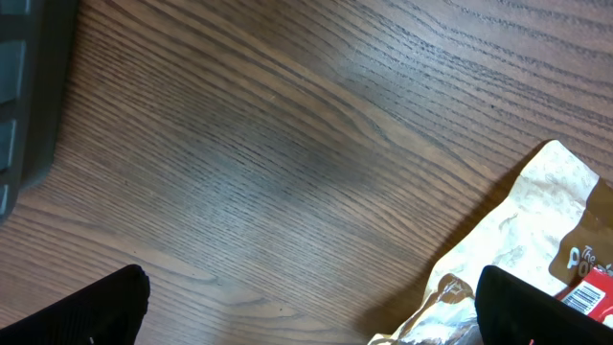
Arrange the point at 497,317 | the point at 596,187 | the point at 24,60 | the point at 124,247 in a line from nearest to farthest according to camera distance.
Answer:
the point at 497,317, the point at 24,60, the point at 596,187, the point at 124,247

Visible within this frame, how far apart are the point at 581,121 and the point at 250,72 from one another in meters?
0.19

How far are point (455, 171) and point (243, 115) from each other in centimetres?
13.3

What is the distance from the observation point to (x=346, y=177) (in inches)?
7.70

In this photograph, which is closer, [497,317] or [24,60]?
[497,317]

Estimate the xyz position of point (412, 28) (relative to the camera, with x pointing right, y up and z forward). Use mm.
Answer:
(54, 75, 161)

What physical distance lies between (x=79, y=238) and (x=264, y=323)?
0.15m

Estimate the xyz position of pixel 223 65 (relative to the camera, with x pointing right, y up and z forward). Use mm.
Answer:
(-47, 60, 172)

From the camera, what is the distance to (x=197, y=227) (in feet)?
0.71

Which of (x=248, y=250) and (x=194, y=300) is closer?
(x=248, y=250)

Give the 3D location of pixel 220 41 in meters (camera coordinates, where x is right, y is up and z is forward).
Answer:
(-0.047, 0.071, 0.167)

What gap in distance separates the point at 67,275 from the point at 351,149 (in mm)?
239

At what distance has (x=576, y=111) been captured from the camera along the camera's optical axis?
17.4 cm

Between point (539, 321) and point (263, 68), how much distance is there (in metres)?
0.16

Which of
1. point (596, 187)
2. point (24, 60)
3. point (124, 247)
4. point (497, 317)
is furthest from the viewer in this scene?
point (124, 247)

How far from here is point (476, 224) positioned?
0.20 meters

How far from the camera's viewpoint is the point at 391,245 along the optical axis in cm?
21.5

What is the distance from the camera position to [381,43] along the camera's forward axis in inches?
6.46

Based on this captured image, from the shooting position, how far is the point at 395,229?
20.9 cm

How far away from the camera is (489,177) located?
191mm

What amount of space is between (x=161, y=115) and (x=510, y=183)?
21.7 centimetres

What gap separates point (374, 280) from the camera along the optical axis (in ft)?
0.75

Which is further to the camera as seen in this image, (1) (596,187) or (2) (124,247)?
(2) (124,247)
